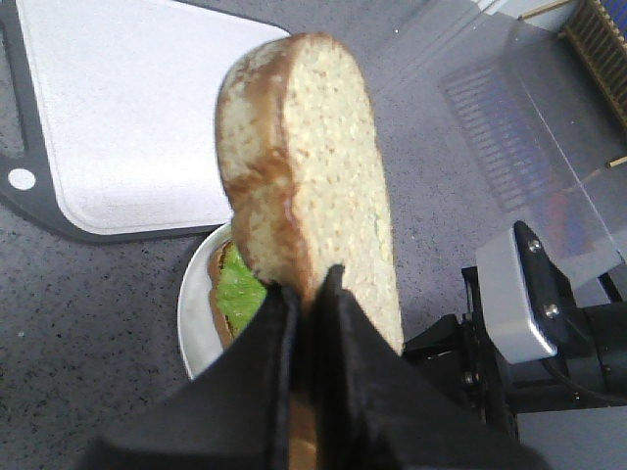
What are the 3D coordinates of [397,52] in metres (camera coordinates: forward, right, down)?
(0.741, 0.127, -0.247)

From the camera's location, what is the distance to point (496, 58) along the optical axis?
99.9 cm

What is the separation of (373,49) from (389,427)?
69.4 centimetres

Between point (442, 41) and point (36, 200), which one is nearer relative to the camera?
point (36, 200)

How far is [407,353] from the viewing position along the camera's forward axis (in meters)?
0.322

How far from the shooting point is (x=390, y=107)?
65.6 cm

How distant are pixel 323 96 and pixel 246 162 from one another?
0.034 meters

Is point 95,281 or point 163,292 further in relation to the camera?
point 163,292

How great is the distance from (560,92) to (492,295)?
1107 millimetres

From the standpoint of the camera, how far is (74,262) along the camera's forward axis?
318 millimetres

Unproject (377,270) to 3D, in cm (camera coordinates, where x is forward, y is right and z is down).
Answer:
(16.1, 2.1, 1.9)

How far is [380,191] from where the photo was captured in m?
0.174

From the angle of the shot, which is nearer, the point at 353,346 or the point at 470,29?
the point at 353,346

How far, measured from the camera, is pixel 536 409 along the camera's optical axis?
0.284 metres

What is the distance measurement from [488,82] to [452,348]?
2.407ft

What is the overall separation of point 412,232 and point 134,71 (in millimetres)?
338

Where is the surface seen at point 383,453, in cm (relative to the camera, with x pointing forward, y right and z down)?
(5.7, 0.8, 2.8)

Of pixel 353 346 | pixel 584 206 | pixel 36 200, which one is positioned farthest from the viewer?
pixel 584 206

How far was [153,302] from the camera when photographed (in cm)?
33.8

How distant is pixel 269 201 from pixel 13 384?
0.243 meters

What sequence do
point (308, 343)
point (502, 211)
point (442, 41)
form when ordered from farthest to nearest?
point (442, 41), point (502, 211), point (308, 343)

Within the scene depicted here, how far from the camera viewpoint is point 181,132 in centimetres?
41.2

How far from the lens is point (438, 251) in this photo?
0.574 metres
